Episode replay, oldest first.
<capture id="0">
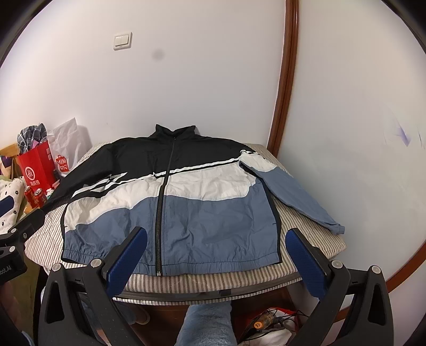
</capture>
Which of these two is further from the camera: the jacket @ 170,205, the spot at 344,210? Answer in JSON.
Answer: {"estimate": "spot at 344,210"}
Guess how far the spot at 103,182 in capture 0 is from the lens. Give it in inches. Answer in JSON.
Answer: {"estimate_in": 16}
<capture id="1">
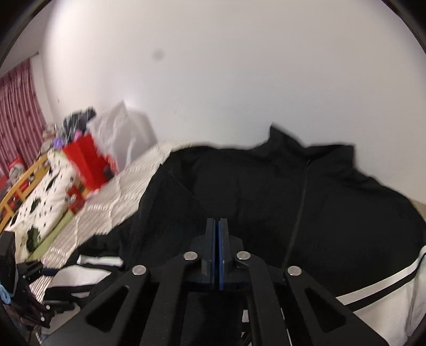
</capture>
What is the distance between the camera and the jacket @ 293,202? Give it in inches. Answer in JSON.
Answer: {"estimate_in": 9}
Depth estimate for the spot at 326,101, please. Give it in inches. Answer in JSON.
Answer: {"estimate_in": 11}
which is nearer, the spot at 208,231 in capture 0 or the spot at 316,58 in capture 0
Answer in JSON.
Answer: {"estimate": "spot at 208,231 in capture 0"}
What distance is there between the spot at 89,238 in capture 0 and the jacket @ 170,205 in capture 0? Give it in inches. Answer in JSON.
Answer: {"estimate_in": 8}
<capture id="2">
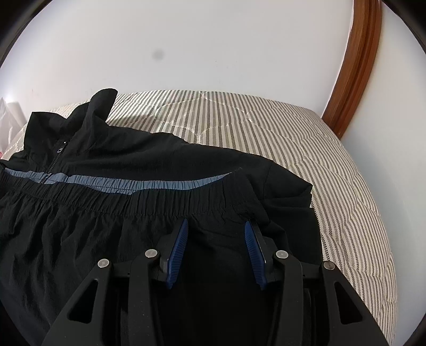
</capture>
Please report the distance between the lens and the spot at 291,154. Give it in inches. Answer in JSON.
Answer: {"estimate_in": 8}
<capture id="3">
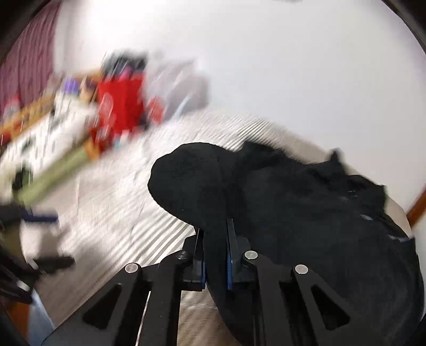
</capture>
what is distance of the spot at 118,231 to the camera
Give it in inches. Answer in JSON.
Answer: {"estimate_in": 7}
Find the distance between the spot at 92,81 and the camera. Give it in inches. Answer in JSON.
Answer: {"estimate_in": 24}
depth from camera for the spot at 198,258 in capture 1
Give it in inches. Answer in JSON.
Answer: {"estimate_in": 3}
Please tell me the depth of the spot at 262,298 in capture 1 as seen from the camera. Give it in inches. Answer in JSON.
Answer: {"estimate_in": 2}
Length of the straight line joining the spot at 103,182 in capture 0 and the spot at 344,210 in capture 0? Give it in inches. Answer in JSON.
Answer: {"estimate_in": 31}
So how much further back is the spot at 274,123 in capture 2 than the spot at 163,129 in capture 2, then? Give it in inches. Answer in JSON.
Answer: {"estimate_in": 2}
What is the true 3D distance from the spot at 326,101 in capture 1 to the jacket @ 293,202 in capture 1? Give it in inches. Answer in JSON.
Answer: {"estimate_in": 10}
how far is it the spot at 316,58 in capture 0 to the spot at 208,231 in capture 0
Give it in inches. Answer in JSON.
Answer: {"estimate_in": 30}
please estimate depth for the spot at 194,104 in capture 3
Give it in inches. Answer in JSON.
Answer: {"estimate_in": 20}
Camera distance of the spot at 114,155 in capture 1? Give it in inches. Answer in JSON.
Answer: {"estimate_in": 20}
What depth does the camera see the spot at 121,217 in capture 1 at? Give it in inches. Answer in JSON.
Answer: {"estimate_in": 10}
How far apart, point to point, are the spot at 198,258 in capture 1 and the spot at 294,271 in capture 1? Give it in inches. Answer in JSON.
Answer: {"estimate_in": 2}
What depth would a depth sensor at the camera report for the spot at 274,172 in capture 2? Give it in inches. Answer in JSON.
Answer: {"estimate_in": 6}
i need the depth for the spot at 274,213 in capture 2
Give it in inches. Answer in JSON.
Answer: {"estimate_in": 5}
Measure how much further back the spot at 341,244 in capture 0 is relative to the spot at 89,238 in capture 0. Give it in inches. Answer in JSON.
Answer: {"estimate_in": 3}
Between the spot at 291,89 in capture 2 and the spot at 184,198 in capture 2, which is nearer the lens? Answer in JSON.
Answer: {"estimate": "spot at 184,198 in capture 2"}
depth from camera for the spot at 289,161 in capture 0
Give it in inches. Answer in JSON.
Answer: {"estimate_in": 31}
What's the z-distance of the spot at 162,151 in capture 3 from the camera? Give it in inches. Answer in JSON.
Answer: {"estimate_in": 12}
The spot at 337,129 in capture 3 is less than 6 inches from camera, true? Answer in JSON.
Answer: {"estimate": false}
